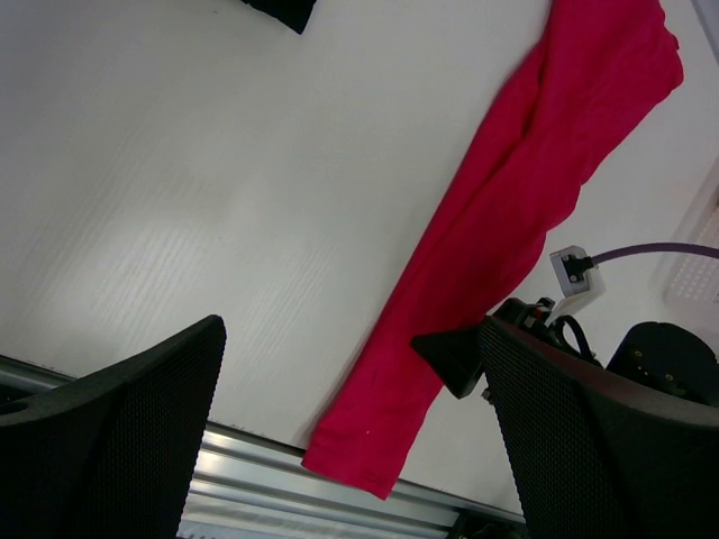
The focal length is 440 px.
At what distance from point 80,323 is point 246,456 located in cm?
19.7

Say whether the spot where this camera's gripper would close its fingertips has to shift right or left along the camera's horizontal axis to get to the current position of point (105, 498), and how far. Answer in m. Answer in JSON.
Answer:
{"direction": "left", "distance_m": 0.043}

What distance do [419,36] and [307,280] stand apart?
243 millimetres

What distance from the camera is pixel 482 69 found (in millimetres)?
434

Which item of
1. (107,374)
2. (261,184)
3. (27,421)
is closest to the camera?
(27,421)

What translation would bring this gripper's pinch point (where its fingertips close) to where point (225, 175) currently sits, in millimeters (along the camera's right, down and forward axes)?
(-104, -95, 200)

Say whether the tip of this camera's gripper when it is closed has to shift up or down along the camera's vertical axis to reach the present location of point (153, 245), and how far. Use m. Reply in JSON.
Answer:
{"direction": "up", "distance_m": 0.039}

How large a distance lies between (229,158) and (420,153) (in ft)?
0.60

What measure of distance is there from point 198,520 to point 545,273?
473 mm

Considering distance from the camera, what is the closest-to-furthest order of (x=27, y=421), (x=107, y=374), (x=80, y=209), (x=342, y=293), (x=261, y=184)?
(x=27, y=421), (x=107, y=374), (x=80, y=209), (x=261, y=184), (x=342, y=293)

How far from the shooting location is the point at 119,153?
0.31 meters

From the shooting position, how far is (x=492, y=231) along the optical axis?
18.62 inches

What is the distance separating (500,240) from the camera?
0.48m

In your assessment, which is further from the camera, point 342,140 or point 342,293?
point 342,293

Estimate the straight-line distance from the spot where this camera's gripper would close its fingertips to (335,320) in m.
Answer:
0.28

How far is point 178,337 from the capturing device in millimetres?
121

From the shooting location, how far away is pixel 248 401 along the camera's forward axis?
1.346ft

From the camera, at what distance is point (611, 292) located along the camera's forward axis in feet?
2.07

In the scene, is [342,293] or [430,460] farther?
[430,460]

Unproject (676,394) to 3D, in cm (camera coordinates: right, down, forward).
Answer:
(20.0, 7.8, 27.5)

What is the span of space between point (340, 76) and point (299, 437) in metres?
0.34

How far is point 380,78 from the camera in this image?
0.39 metres

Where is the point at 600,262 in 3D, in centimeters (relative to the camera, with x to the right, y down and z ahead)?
(31.8, -1.3, 58.1)

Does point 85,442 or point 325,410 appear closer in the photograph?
point 85,442

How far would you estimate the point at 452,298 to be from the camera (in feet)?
1.57

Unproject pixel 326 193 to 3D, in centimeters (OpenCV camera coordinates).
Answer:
(-3.0, -7.0, 39.3)

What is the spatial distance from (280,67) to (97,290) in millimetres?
222
